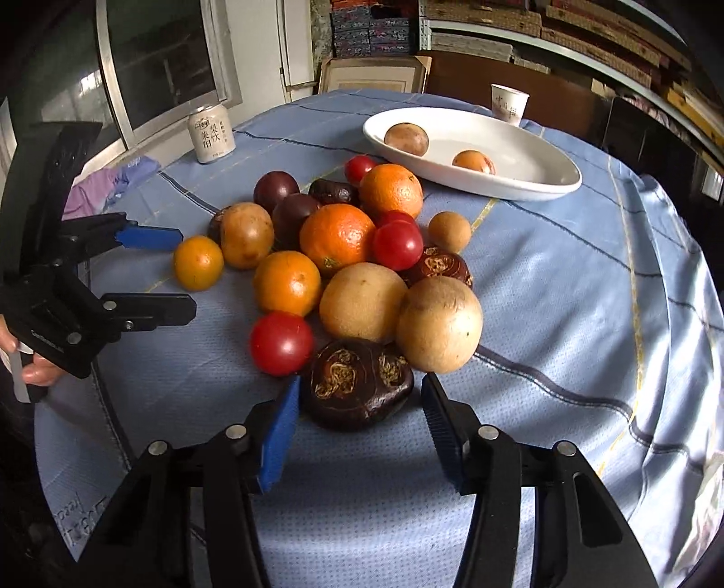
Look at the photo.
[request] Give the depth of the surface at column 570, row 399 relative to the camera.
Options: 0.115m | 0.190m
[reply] 0.115m
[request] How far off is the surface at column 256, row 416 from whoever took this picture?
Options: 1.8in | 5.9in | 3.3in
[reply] 3.3in
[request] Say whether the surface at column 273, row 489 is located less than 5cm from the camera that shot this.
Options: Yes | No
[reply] No
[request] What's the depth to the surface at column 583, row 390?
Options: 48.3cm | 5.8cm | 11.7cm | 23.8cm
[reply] 11.7cm
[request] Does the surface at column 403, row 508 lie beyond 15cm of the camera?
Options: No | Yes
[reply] No
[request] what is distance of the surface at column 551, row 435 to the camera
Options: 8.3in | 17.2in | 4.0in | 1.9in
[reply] 4.0in
